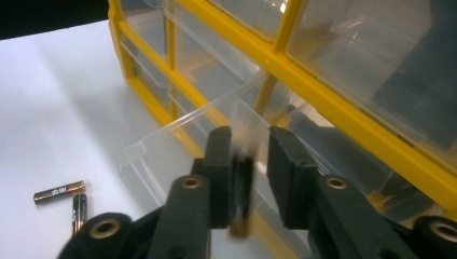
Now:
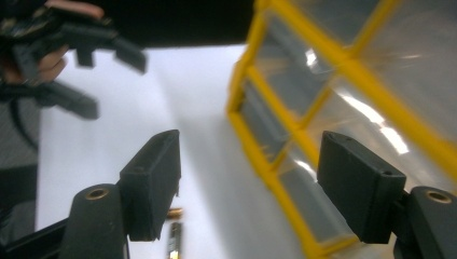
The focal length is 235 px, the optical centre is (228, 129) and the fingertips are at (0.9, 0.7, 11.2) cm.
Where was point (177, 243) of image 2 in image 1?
[80, 213]
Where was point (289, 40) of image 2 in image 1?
out of view
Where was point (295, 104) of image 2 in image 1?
[161, 46]
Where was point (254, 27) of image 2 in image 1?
out of view
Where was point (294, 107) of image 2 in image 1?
[162, 50]
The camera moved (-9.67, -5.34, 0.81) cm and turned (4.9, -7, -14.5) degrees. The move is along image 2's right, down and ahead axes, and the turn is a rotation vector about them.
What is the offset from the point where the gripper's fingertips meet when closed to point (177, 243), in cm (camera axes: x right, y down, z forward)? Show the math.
Same point in image 1: (80, 213)
Lens distortion: small
Without the rotation = (80, 213) rotated by (-4.9, 7, 14.5) degrees = (96, 194)
Parallax in x = 96 − 177 = -81 px
Pixels from centre = 96 − 228 = -132 px
Depth = (focal length × move right − pixels from centre × move ahead) ÷ parallax = (235 × (-9.67) − (-132) × 0.81) ÷ (-81) = (-2272.45 − (-106.92)) ÷ (-81) = -2165.53 ÷ (-81) = 26.7 cm
Right of the camera = (x − centre x) × depth ÷ focal length = (177 − 228) × 26.7 ÷ 235 = -5.8 cm
Down from the camera = (y − centre y) × depth ÷ focal length = (243 − 129) × 26.7 ÷ 235 = 13.0 cm
From the fingertips = (right, down, depth) − fingertips = (-5.8, 13.0, 26.7) − (0.9, 0.7, 11.2) = (-6.7, 12.3, 15.5) cm
Between the fingers? no
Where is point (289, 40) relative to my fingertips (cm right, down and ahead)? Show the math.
Same point in image 1: out of view, so can't triangulate
Depth ≈ 24.4 cm
Right of the camera = (x − centre x) × depth ÷ focal length = (289 − 228) × 24.4 ÷ 235 = 6.3 cm
Down from the camera = (y − centre y) × depth ÷ focal length = (40 − 129) × 24.4 ÷ 235 = -9.2 cm
From the fingertips = (right, down, depth) − fingertips = (6.3, -9.2, 24.4) − (0.9, 0.7, 11.2) = (5.4, -9.9, 13.2) cm
Between the fingers? no
